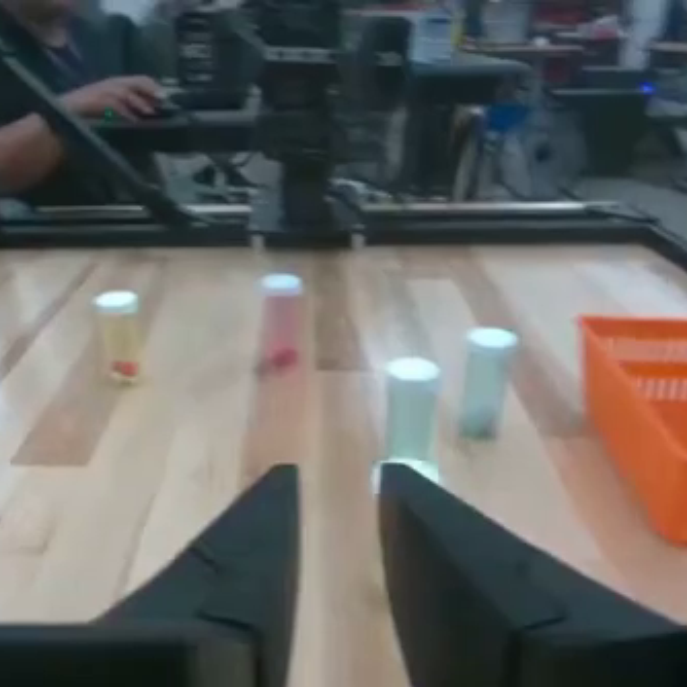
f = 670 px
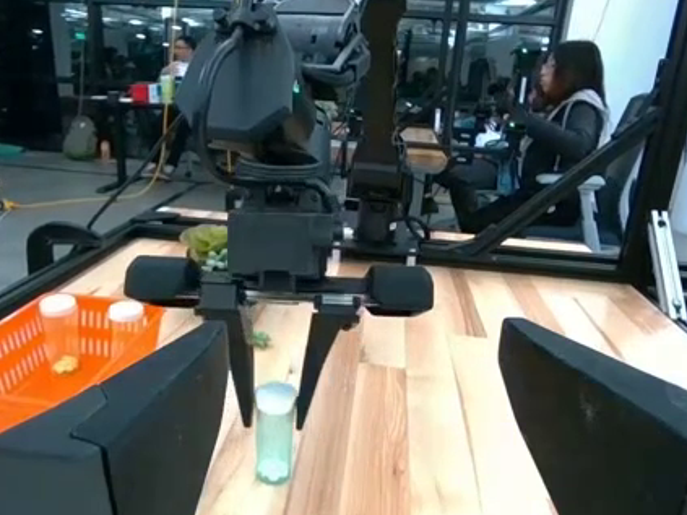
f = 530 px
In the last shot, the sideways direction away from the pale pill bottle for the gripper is right.
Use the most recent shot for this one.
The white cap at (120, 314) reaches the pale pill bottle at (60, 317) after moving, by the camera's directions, 2.0 in left, 0.1 in down and 0.2 in forward.
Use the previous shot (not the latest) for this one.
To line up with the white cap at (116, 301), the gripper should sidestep left.
